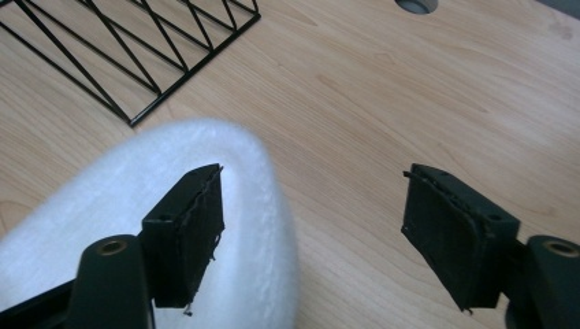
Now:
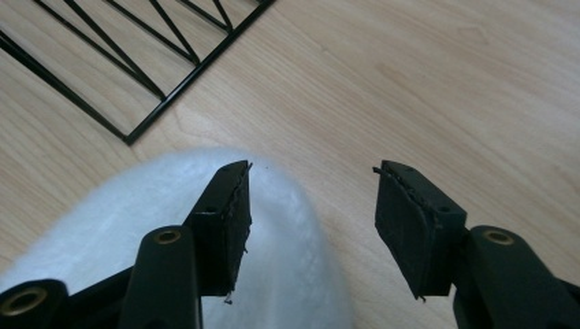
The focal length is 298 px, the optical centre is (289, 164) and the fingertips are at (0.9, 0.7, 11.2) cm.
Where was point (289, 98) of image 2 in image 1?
[253, 96]
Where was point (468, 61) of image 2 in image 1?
[381, 74]
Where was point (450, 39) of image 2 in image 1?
[369, 60]
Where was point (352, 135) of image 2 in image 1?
[298, 121]
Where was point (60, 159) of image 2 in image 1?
[77, 137]
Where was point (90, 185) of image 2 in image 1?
[100, 155]
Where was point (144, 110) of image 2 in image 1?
[144, 103]
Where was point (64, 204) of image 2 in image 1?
[78, 169]
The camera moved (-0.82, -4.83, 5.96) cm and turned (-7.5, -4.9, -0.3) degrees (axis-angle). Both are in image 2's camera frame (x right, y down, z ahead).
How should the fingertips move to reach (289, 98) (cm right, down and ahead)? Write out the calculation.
In image 1: (253, 96)
Lens distortion: small
Corrected for the turn = (253, 96) rotated by (7.5, 4.9, 0.3) degrees = (278, 54)
Disparity in y = 54 - 98 = -44 px
Pixels from centre = 54 - 164 = -110 px
Depth = (focal length · move down - pixels from centre · move ahead) / disparity = (298 · (-4.83) - (-110) · 5.96) / (-44) = (-1439.34 - (-655.6)) / (-44) = -783.74 / (-44) = 17.8 cm
Right of the camera = (x - centre x) · depth / focal length = (289 - 289) · 17.8 / 298 = 0.0 cm
Down from the camera = (y - centre y) · depth / focal length = (98 - 164) · 17.8 / 298 = -3.9 cm
From the fingertips = (right, down, depth) - fingertips = (0.0, -3.9, 17.8) - (0.9, 0.7, 11.2) = (-0.9, -4.6, 6.6) cm
Is that point where the fingertips would close? no
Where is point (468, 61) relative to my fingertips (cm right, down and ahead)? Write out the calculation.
In image 1: (381, 74)
Lens distortion: small
Corrected for the turn = (381, 74) rotated by (7.5, 4.9, 0.3) degrees = (416, 26)
Disparity in x = 416 - 468 = -52 px
Pixels from centre = 416 - 289 = 127 px
Depth = (focal length · move right - pixels from centre · move ahead) / disparity = (298 · (-0.82) - 127 · 5.96) / (-52) = (-244.36 - 756.92) / (-52) = -1001.28 / (-52) = 19.3 cm
Right of the camera = (x - centre x) · depth / focal length = (468 - 289) · 19.3 / 298 = 11.6 cm
Down from the camera = (y - centre y) · depth / focal length = (61 - 164) · 19.3 / 298 = -6.7 cm
From the fingertips = (right, down, depth) - fingertips = (11.6, -6.7, 19.3) - (0.9, 0.7, 11.2) = (10.7, -7.4, 8.1) cm
Is that point where the fingertips would close? no
